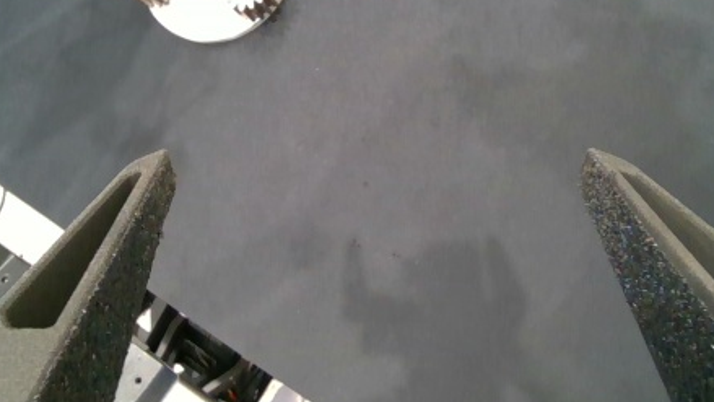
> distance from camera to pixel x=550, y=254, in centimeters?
roughly 38.3 cm
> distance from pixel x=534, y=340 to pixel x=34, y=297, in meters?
roughly 0.359 m
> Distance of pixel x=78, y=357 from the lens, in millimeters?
roughly 77 mm
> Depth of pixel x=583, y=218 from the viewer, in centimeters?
roughly 38.0 cm
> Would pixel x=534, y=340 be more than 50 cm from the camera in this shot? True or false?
false
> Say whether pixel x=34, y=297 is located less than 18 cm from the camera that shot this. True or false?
true
